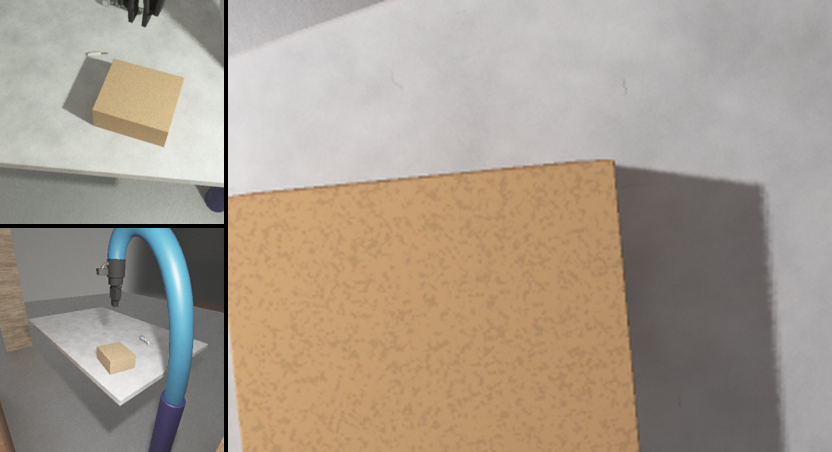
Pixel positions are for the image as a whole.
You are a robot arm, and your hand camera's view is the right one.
Could you estimate how far the point at (662, 440) is from the camera, in cm? 43.9 centimeters
Checking: how far is the point at (501, 391) from the point at (576, 109), in cm? 14.5 centimeters
Answer this for the image: the point at (576, 109) closer to the camera than the box at (432, 346)? No
Under 20 centimeters from the camera, the point at (501, 391)? No
how far away is the point at (521, 136) from the camera in this shot
(Unit: cm) 42.1 centimeters
How far is the point at (667, 254) from where the picture was taken, in cm? 43.3 centimeters
